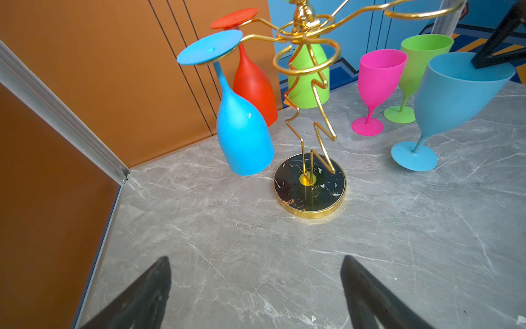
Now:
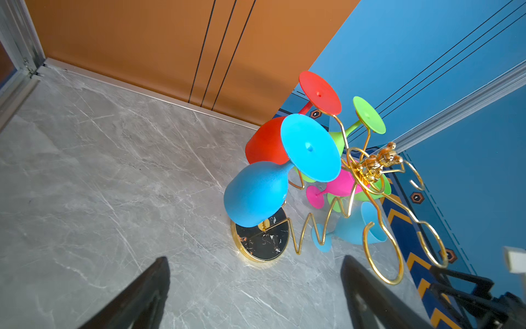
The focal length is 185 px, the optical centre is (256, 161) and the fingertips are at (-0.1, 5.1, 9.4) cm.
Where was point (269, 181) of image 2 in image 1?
[225, 117]
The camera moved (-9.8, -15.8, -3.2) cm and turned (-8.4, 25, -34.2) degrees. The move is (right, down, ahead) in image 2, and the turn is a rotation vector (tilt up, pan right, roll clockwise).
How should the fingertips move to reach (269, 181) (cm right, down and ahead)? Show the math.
Match in image 1: (225, 117)
Lens distortion: small
Corrected for the turn = (225, 117) rotated by (8.4, -25, 34.2) degrees = (179, 40)
Parallax in y = 40 - 181 = -141 px
Pixels from centre = 40 - 161 = -121 px
Depth = (focal length * move down - pixels from centre * move ahead) / parallax = (185 * (-15.8) - (-121) * (-3.2)) / (-141) = (-2923 - 387.2) / (-141) = -3310.2 / (-141) = 23.5 cm
Right of the camera = (x - centre x) * depth / focal length = (269 - 256) * 23.5 / 185 = 1.7 cm
Down from the camera = (y - centre y) * depth / focal length = (181 - 161) * 23.5 / 185 = 2.5 cm
From the fingertips = (right, down, depth) - fingertips = (1.7, 2.5, 23.5) - (-0.1, 5.1, 9.4) = (1.8, -2.6, 14.1) cm
Would closing now pinch that exact spot? no
